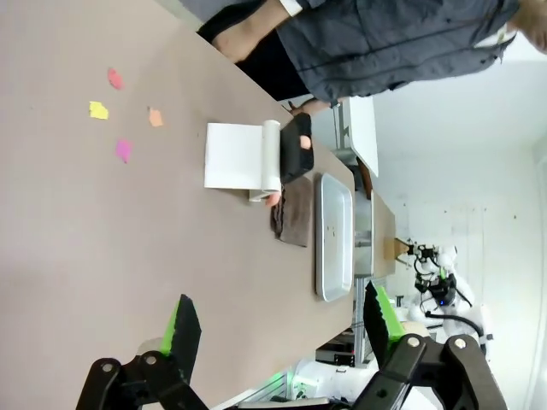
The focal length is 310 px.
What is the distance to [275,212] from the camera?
2.040 feet

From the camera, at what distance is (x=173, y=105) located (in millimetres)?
389

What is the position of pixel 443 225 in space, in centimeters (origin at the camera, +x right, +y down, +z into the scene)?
(208.1, 6.3, 355.8)

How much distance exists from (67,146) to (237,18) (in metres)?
0.604

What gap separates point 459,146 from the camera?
3.240 m

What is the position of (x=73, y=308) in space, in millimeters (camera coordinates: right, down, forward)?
(-208, 89, 255)

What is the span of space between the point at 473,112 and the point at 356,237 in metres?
1.747

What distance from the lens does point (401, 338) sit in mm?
97

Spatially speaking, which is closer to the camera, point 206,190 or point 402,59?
point 206,190

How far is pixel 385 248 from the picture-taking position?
2.575m

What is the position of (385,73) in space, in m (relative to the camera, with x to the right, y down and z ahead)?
(0.267, -0.372, 0.686)

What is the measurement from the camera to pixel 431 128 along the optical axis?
298.8 centimetres

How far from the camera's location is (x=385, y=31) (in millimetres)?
578

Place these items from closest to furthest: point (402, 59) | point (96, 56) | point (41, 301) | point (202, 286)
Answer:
point (41, 301)
point (96, 56)
point (202, 286)
point (402, 59)

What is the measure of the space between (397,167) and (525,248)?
2016 millimetres

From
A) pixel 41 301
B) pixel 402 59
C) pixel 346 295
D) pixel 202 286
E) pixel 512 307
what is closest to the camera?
pixel 41 301

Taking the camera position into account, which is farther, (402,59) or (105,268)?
(402,59)

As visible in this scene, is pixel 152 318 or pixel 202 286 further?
pixel 202 286

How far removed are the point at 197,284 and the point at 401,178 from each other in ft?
13.161

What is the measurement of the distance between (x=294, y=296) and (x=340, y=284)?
0.359 m

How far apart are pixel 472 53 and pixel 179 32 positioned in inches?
25.57

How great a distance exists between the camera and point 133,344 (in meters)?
0.317

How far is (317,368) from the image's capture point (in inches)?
38.94
